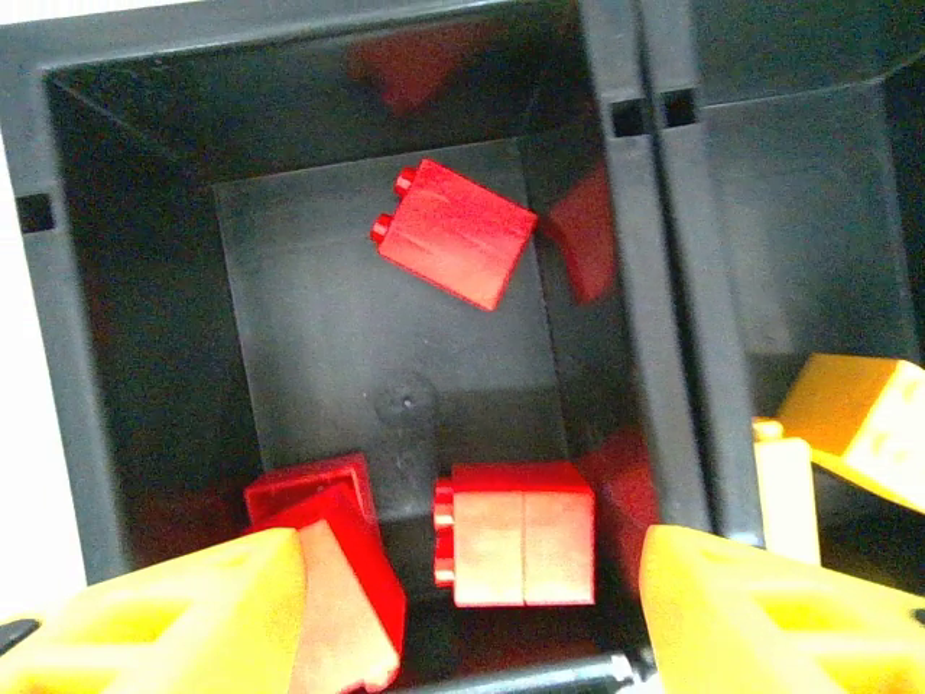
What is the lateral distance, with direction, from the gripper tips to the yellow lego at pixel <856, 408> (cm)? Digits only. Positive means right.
10.8

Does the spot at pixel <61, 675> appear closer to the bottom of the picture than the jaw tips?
yes

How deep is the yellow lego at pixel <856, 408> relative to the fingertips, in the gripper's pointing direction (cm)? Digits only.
6.6

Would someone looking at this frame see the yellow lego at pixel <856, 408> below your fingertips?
no

